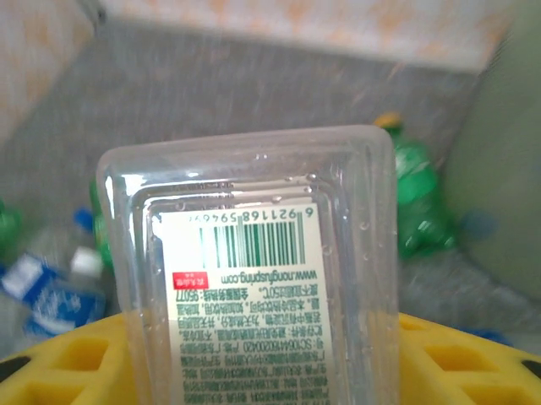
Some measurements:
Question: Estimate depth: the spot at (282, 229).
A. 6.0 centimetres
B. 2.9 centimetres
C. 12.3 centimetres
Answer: A.

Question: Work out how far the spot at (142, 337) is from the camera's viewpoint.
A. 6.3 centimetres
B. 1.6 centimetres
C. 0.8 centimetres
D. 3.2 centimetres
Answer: A.

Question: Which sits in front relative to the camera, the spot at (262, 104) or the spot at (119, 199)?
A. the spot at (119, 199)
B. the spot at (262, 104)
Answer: A.

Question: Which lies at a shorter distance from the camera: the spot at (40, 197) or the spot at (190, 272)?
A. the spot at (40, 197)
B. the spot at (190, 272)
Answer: B.

